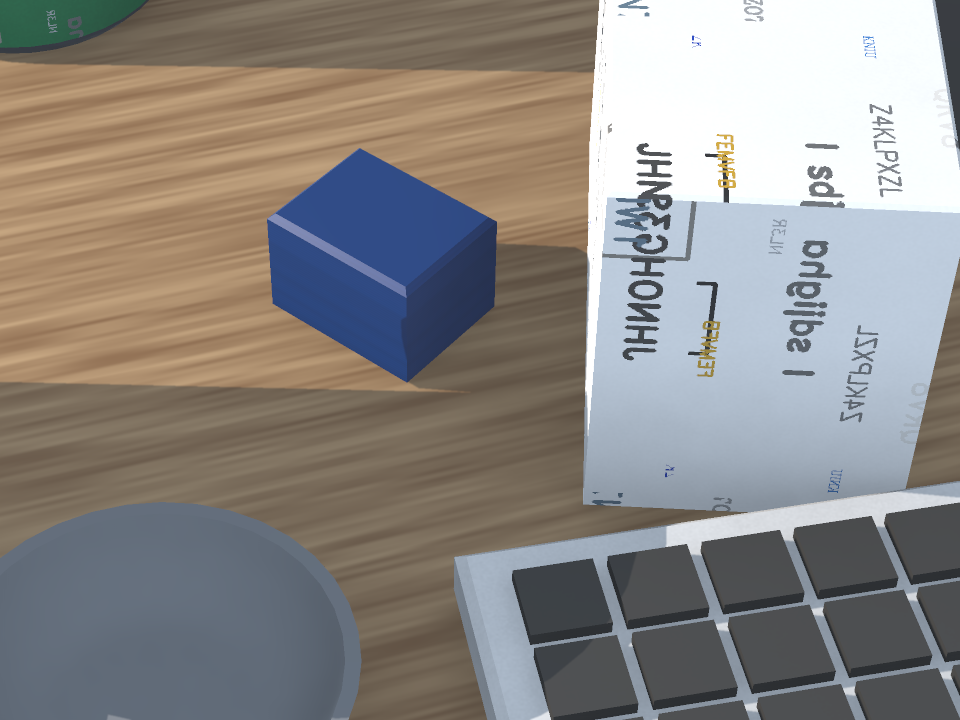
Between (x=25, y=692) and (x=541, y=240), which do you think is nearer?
(x=25, y=692)

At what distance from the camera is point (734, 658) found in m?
0.419

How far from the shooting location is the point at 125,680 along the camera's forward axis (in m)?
0.425

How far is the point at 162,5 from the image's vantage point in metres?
0.582

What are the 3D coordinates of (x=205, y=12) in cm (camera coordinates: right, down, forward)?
(-7.2, -9.1, 58.1)

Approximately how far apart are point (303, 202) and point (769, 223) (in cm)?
12.3

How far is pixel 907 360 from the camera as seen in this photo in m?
0.428

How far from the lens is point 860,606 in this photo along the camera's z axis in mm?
424

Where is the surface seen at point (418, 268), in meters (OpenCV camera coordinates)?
(-0.013, -0.019, 0.472)

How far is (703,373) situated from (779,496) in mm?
40

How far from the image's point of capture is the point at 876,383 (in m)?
0.433

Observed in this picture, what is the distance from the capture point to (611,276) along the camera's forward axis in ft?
1.365

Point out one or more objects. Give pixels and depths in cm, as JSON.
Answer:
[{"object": "block", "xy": [382, 263], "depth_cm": 47.2}]

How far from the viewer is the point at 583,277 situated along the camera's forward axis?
1.680 ft

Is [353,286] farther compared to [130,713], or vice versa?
[353,286]

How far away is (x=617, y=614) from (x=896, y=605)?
0.053m

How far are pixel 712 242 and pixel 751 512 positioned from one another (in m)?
0.066
